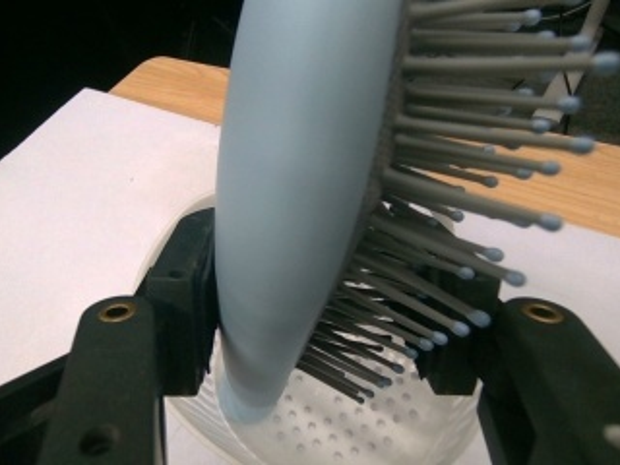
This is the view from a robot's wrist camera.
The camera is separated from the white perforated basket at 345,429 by 208 millimetres.
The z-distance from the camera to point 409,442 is 201 millimetres.
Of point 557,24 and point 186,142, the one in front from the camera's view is point 186,142.
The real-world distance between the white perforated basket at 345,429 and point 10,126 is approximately 1054 millimetres.
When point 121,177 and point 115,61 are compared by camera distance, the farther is point 115,61.
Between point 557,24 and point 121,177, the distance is 1568 millimetres.
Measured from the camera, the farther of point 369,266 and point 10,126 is point 10,126.
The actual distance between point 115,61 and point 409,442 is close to 1248 millimetres.
